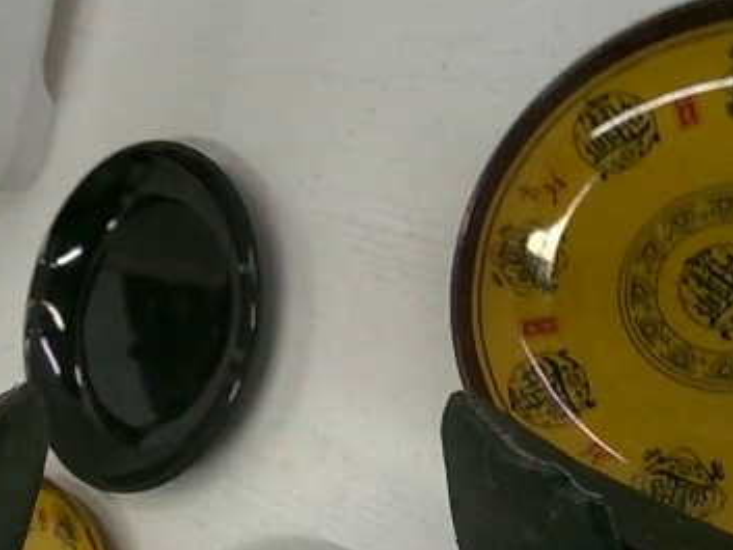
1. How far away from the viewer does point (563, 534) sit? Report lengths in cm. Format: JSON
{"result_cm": 8.9}
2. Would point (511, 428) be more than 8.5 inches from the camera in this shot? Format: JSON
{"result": false}
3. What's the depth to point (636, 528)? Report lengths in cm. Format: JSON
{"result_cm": 8.6}
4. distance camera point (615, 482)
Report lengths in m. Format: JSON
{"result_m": 0.103}
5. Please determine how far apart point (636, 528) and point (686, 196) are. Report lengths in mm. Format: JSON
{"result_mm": 165}
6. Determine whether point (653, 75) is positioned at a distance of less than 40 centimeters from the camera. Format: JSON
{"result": true}
